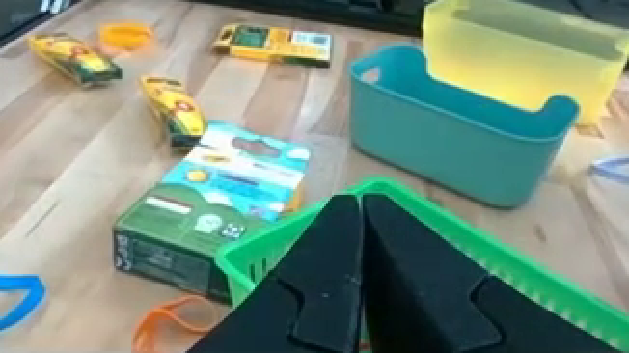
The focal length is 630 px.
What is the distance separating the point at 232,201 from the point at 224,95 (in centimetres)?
20.4

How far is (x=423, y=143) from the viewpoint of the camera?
17.11 inches

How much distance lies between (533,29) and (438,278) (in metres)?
0.630

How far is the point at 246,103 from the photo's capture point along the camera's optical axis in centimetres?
52.3

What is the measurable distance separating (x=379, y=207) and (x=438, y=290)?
0.028 meters

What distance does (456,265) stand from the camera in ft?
0.258

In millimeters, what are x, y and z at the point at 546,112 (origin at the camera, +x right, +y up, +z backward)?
(173, 48, -466)

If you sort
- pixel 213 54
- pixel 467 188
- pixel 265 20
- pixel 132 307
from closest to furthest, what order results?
pixel 132 307, pixel 467 188, pixel 213 54, pixel 265 20

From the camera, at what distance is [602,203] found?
1.481 feet

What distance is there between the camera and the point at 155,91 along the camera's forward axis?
474mm

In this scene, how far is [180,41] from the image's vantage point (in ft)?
2.067

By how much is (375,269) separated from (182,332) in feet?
0.756

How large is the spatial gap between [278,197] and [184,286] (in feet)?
0.239

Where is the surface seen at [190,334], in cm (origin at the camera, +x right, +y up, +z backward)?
(-5.8, -7.4, -30.1)

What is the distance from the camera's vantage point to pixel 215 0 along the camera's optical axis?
747 millimetres

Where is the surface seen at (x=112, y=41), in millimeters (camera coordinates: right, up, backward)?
(-196, 132, -602)

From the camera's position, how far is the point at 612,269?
388 mm

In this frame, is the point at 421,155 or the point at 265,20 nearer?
the point at 421,155

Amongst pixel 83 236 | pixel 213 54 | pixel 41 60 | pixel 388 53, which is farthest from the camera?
pixel 213 54

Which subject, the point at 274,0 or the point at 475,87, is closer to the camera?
the point at 475,87

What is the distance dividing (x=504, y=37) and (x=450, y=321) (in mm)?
547

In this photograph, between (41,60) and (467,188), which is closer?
(467,188)

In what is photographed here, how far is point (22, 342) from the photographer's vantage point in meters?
0.287
